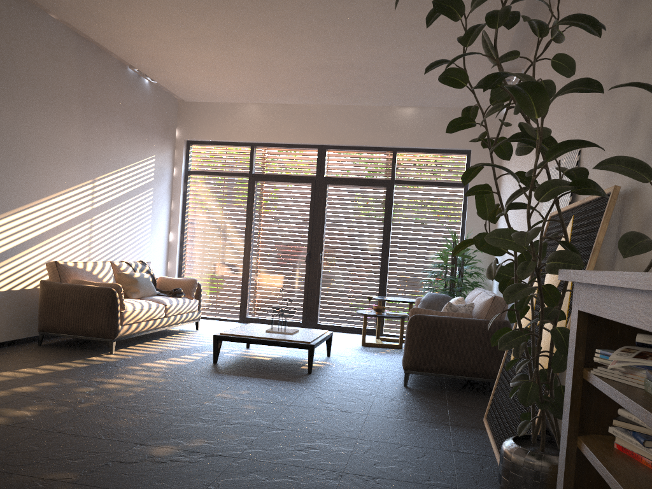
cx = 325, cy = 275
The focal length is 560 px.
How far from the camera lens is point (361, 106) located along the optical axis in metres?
8.63

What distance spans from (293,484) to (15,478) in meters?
1.33

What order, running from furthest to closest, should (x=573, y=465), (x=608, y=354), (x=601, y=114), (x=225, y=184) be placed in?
(x=225, y=184)
(x=601, y=114)
(x=573, y=465)
(x=608, y=354)

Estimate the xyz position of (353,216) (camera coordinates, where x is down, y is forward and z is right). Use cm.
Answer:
(-93, 886, 43)

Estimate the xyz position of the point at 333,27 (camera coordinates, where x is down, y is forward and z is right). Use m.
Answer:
(-2.45, 5.57, 0.07)

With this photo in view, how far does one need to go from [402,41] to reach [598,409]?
4.81 meters

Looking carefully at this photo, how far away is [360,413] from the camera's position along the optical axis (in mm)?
4242

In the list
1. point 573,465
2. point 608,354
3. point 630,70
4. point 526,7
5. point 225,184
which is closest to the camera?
point 608,354

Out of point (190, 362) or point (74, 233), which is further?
point (74, 233)

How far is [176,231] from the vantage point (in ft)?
30.2

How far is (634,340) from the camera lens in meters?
1.90

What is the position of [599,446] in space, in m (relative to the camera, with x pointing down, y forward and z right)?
(0.55, 1.80, 0.87)

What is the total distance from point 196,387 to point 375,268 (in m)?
4.65

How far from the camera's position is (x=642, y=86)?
5.75 feet

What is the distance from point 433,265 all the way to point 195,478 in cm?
530

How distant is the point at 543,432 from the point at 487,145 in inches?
55.6

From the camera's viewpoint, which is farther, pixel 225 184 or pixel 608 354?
pixel 225 184

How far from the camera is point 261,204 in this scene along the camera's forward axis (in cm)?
913

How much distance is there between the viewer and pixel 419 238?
28.5 feet

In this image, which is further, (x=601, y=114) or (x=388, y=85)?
(x=388, y=85)

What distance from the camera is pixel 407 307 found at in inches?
344

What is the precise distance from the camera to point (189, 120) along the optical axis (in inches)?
360

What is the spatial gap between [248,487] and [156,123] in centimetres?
700
